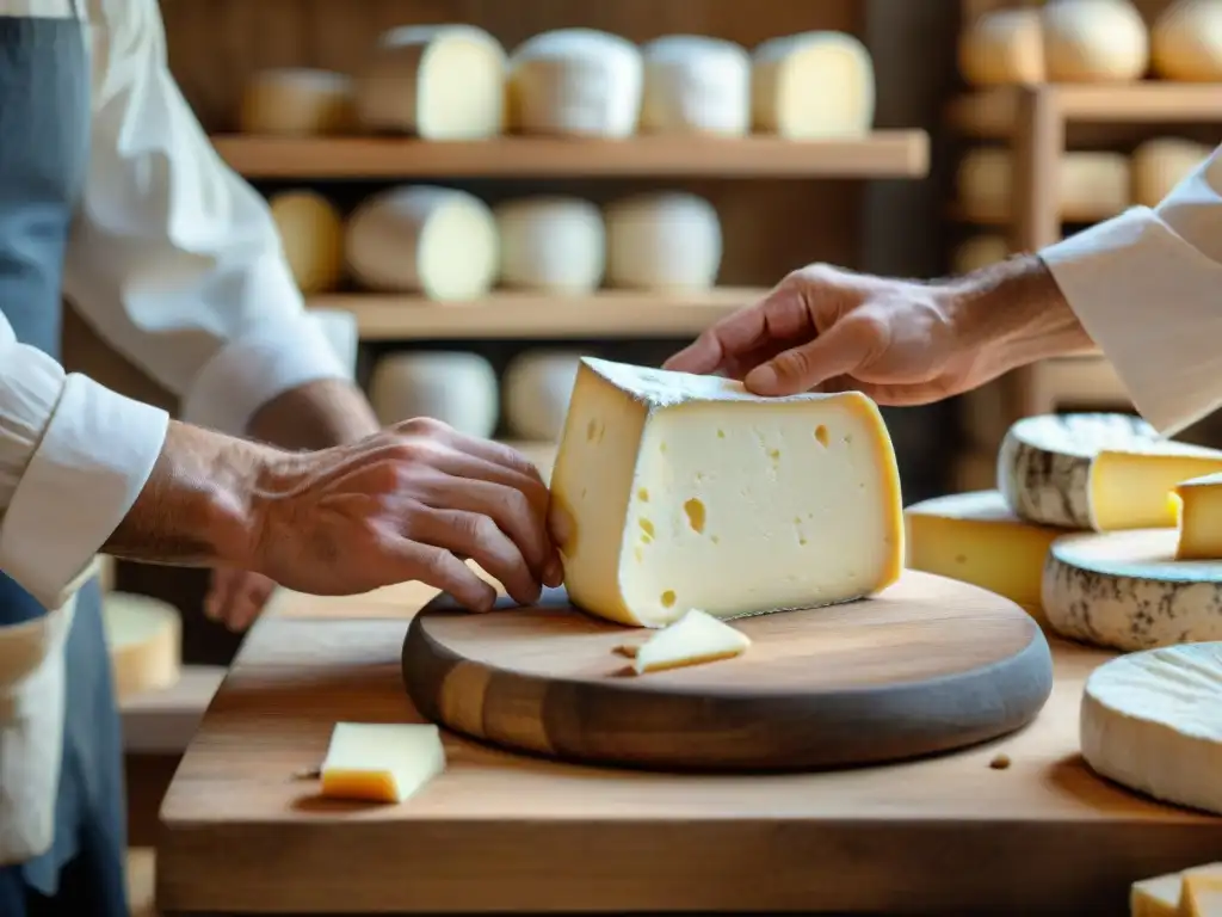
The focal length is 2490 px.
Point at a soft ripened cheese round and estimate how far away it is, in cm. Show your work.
Pixel: (424, 242)
Endpoints: (346, 235), (499, 250)
Size in pixels = √((499 - 346)² + (250 - 235)²) = 154 px
Actual size ≈ 15.0 cm
Distance = focal length × actual size / size in pixels = 2490 × 15.0 / 154 = 242.5 cm
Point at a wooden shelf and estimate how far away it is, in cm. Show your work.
Pixel: (579, 155)
Endpoints: (222, 155), (926, 155)
Size in pixels = 926 - 222 = 704 px
Actual size ≈ 68.3 cm
Distance = focal length × actual size / size in pixels = 2490 × 68.3 / 704 = 241.6 cm
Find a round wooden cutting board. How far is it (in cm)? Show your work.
Pixel: (746, 699)
Endpoints: (408, 689), (1049, 674)
Size in pixels = √((1049 - 408)² + (689 - 674)²) = 641 px
Actual size ≈ 35.4 cm
Distance = focal length × actual size / size in pixels = 2490 × 35.4 / 641 = 137.5 cm
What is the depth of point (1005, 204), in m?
2.52
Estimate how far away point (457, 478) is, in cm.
150.0
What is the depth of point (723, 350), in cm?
169.8
